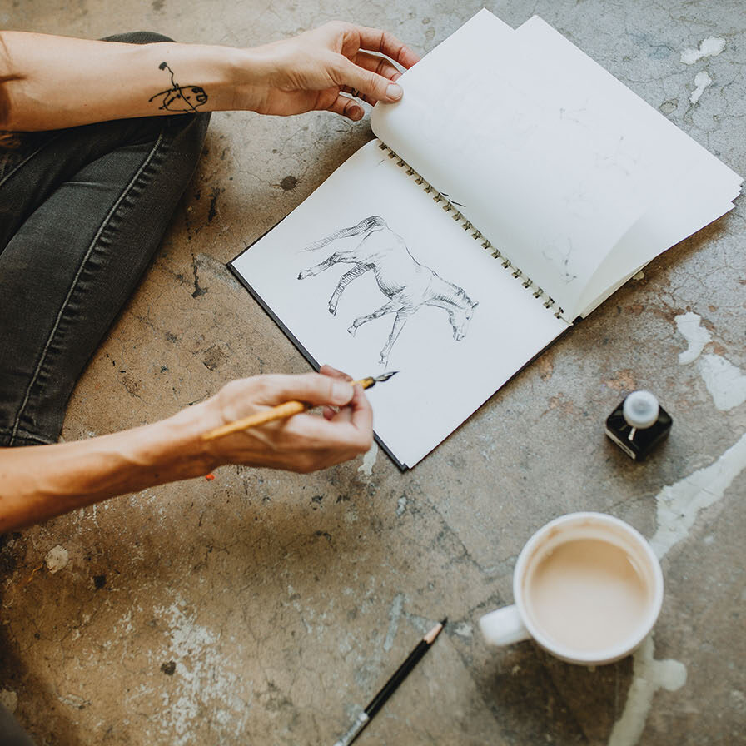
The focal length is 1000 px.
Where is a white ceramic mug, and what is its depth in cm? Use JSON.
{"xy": [581, 591], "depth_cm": 64.0}
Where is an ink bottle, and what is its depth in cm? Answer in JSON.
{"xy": [639, 425], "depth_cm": 65.3}
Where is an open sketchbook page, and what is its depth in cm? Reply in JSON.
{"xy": [397, 300], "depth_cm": 73.6}
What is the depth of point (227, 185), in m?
0.798
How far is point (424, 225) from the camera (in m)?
0.750
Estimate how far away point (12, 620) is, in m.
0.715
